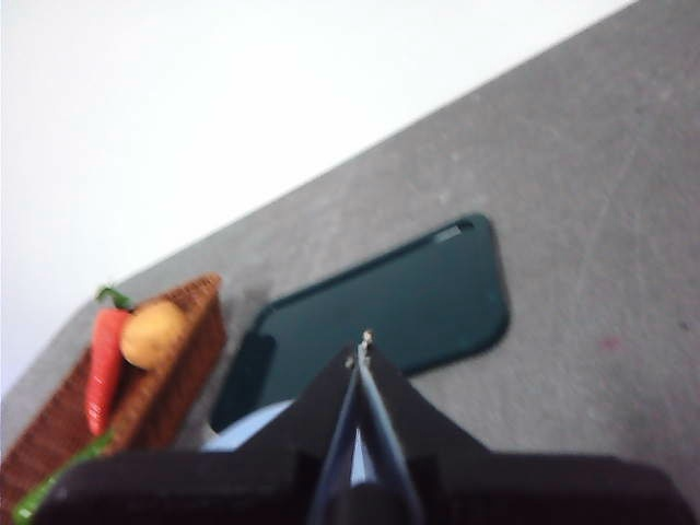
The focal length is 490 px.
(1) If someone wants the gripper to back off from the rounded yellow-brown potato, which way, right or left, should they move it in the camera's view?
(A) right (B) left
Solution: (A)
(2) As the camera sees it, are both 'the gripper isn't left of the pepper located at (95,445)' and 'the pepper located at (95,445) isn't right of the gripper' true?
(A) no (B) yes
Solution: (B)
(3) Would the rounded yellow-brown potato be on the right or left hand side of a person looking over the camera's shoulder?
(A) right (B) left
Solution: (B)
